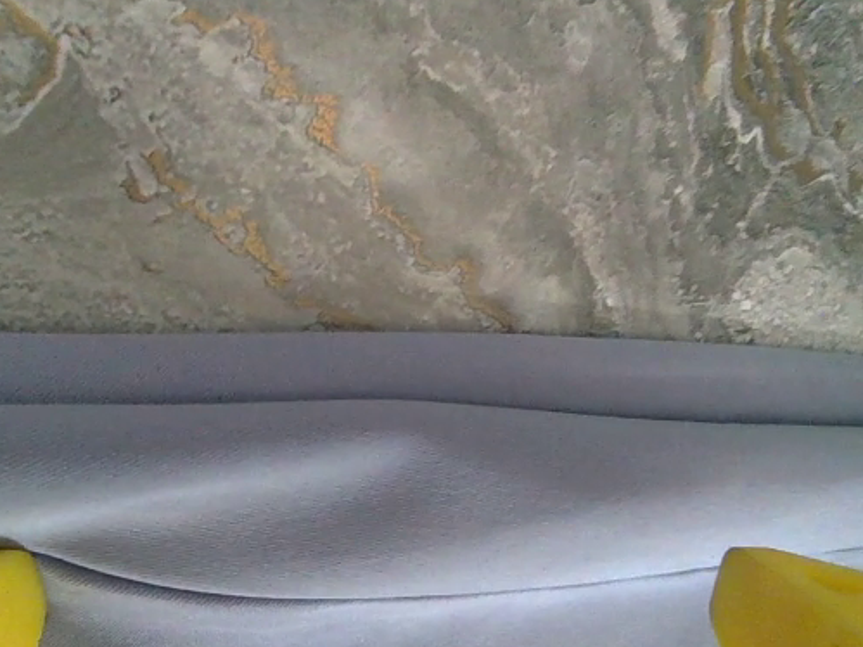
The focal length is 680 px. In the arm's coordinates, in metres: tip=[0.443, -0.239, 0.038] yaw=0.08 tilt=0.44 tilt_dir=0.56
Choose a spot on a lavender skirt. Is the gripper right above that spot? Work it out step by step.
Lavender skirt: at (355, 504)
Where the gripper would land: (347, 550)
Error right in the picture ≈ 0.002 m
Error up in the picture ≈ 0.007 m
Picture right, in the arm's axes = (cos(yaw), sin(yaw)) = (cos(0.08), sin(0.08)) = (0.997, 0.080)
Picture up, in the arm's axes = (-sin(yaw), cos(yaw)) = (-0.080, 0.997)
Move = error right × picture right + error up × picture up = 0.002 × (0.997, 0.080) + 0.007 × (-0.080, 0.997) = (0.001, 0.007) m
Target = tip + move = (0.443, -0.239) + (0.001, 0.007) = (0.444, -0.232) m
Distance to move = √(0.001² + 0.007²) = 0.007 m
Lined up (within 0.02 m)? 0.007 < 0.02, so yes
